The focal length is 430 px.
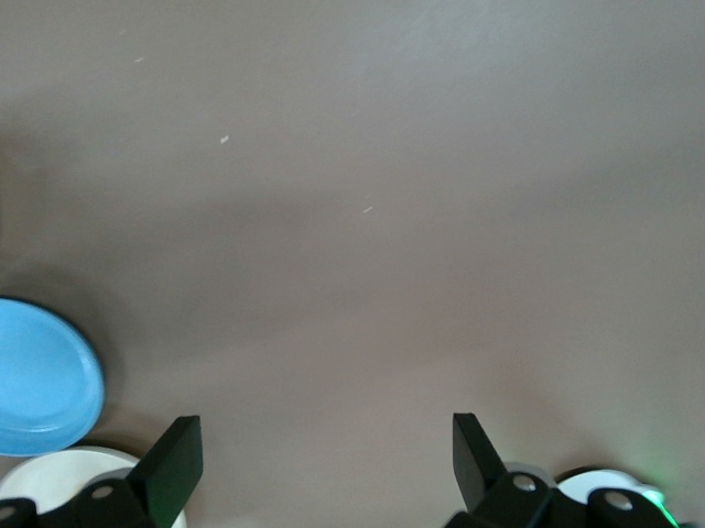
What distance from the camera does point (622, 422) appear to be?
0.551 metres

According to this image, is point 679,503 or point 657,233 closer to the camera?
point 657,233

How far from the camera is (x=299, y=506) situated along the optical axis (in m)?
0.567

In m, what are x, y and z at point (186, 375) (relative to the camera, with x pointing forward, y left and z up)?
(0.499, 0.198, -0.130)

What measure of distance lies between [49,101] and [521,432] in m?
0.644

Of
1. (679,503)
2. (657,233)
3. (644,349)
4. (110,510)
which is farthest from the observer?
(679,503)

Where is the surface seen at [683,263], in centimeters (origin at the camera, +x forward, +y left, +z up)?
(48.4, -37.7, 0.3)

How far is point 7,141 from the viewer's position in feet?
1.343

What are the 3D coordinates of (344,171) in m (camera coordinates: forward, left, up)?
(0.434, 0.011, 0.096)

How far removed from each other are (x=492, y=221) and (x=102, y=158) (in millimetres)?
404

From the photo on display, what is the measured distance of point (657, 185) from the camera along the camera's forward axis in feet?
1.488

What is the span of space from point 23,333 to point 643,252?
2.282 ft

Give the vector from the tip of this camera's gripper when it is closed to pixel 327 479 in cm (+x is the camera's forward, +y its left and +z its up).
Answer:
(39.0, 2.5, -21.9)

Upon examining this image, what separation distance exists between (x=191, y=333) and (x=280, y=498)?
10.27 inches

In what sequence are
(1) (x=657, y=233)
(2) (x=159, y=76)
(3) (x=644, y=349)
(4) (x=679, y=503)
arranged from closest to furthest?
(2) (x=159, y=76) → (1) (x=657, y=233) → (3) (x=644, y=349) → (4) (x=679, y=503)

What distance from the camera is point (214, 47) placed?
39.3cm

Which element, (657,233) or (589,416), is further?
(589,416)

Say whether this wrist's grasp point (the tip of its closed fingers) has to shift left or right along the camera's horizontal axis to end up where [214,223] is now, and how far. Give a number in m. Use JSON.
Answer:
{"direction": "left", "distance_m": 0.137}

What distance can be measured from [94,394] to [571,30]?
0.630 meters

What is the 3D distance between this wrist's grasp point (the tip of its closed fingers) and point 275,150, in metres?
0.321

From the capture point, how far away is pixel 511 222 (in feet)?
1.507

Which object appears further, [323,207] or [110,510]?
[323,207]

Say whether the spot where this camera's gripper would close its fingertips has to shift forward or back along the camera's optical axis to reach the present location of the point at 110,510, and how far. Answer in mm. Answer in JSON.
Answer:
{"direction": "back", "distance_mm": 68}

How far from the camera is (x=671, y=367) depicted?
52.8 centimetres

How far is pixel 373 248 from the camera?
0.461m

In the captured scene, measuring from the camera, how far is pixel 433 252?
46.6 cm

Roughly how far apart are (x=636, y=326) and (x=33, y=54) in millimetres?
696
